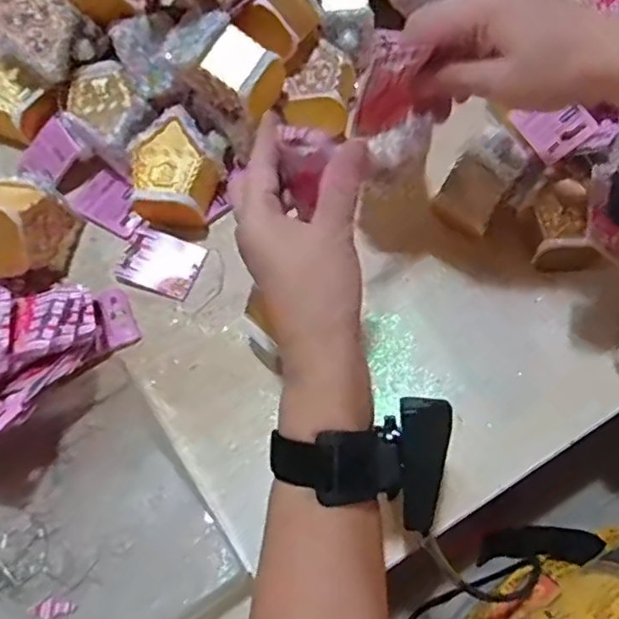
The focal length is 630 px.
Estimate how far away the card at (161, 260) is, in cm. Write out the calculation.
Opposite edges: (123, 252), (197, 278)
True size: about 6.1 cm
Size in the image = sqrt((197 - 123)^2 + (278 - 252)^2) = 78 px
Distance from the camera = focal length * true size / size in the image = 630 * 6.1 / 78 = 49.3 cm
